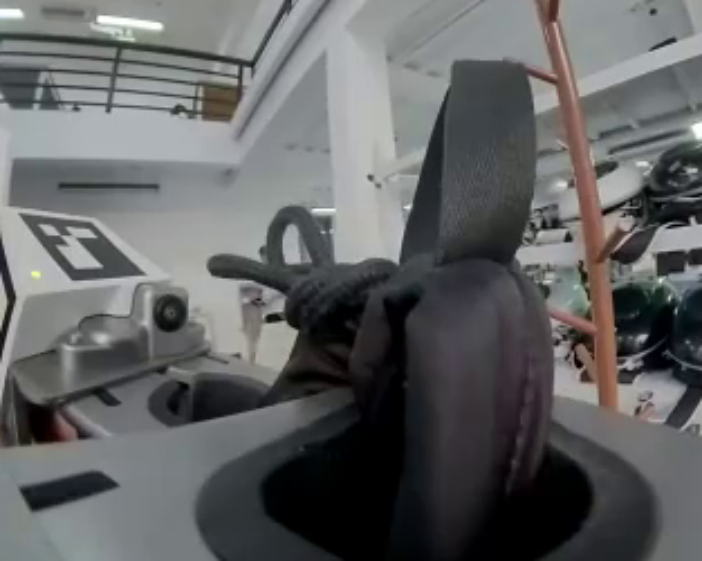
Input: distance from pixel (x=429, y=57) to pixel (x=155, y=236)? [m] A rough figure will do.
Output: Just about 3.99m.
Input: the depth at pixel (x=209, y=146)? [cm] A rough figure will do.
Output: 383cm.
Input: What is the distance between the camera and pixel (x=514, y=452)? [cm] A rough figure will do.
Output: Close to 7cm.
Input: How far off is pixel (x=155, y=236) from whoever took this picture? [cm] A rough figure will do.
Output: 436cm, roughly.
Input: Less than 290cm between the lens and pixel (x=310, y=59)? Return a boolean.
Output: true
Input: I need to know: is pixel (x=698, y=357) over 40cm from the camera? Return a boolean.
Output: true
